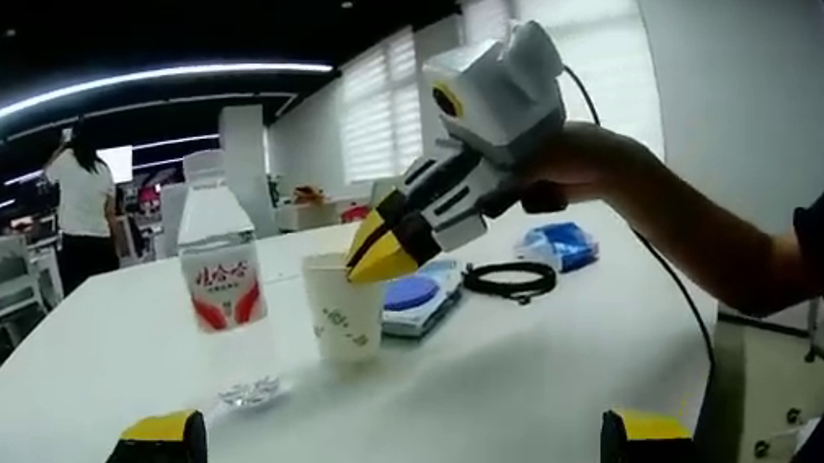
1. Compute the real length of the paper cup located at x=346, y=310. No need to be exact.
9 cm.
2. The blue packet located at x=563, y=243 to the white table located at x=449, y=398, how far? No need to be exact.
38 cm.
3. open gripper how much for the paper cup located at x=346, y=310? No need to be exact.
6 cm.
